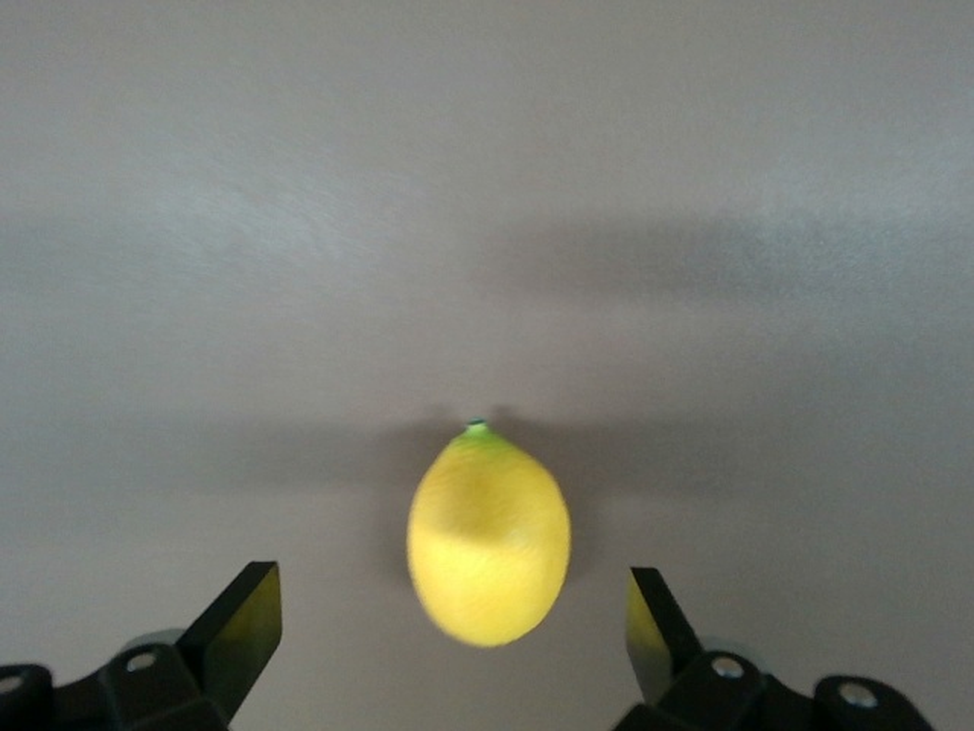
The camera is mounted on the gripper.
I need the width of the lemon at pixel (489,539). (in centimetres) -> 6.8 centimetres wide.
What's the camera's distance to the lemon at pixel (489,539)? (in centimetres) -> I'd say 21.6 centimetres.
